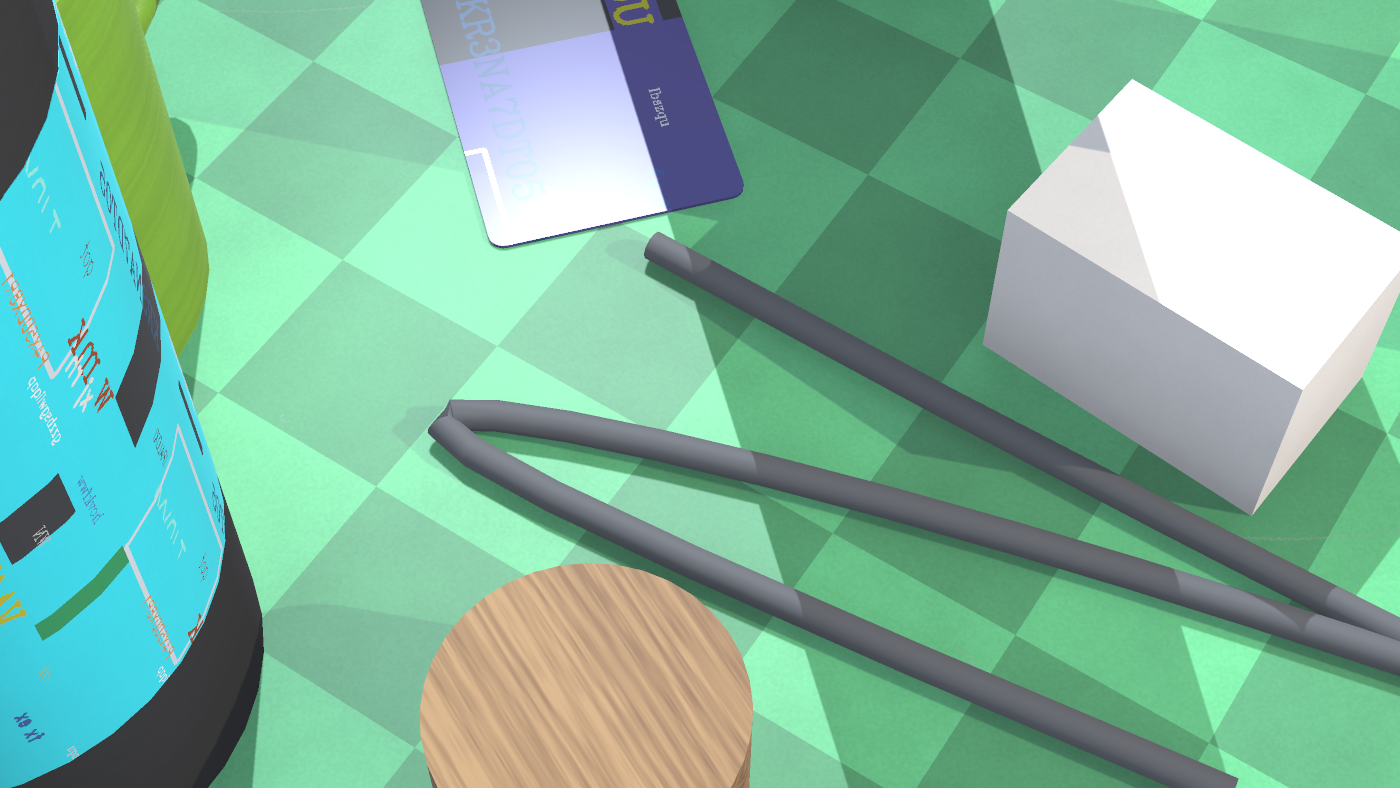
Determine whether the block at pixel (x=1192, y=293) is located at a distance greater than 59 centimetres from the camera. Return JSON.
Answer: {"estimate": false}
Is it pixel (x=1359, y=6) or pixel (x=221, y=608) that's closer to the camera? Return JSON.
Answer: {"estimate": "pixel (x=221, y=608)"}
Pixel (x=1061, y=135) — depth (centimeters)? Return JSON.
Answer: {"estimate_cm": 46.8}
